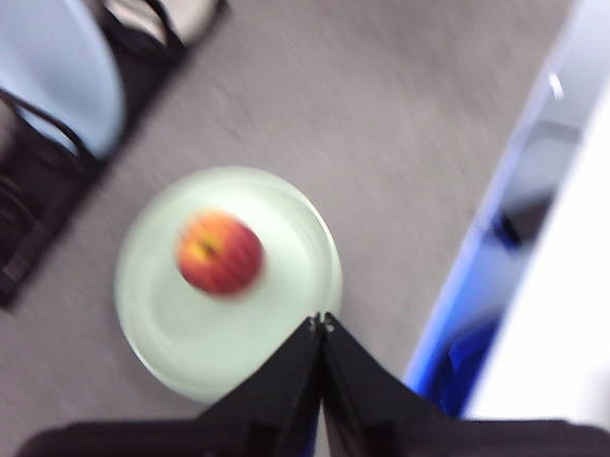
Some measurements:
Query: If you stretched a string from the plate at [188, 338] straight to the spot at [76, 45], how long would it be? No need to be exact. Use a full sentence.
Result: A string stretched from the plate at [188, 338] to the spot at [76, 45] would measure 0.27 m.
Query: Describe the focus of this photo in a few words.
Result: soft and blurry
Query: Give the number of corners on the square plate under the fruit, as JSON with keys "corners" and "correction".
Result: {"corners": 0, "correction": "The plate under the fruit is round, not square."}
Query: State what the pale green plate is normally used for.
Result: serving or holding food
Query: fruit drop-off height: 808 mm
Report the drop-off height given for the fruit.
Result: 808 mm
